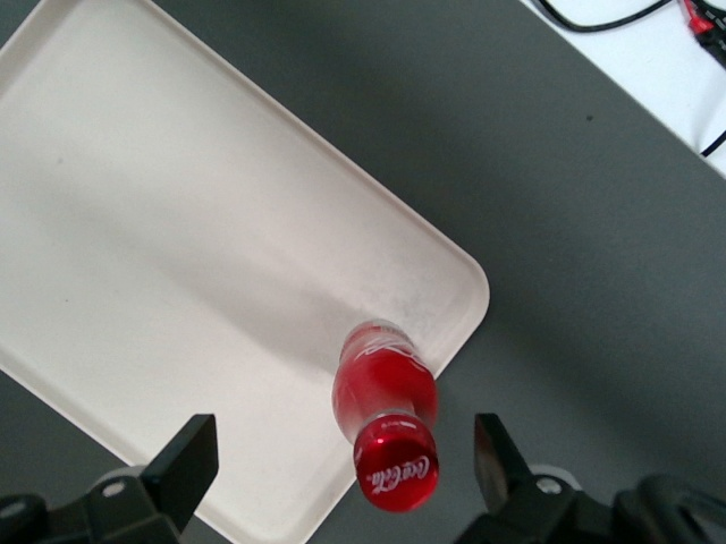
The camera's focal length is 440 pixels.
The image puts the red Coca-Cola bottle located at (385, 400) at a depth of 0.178 m.
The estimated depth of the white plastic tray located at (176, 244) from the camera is 0.317 m.
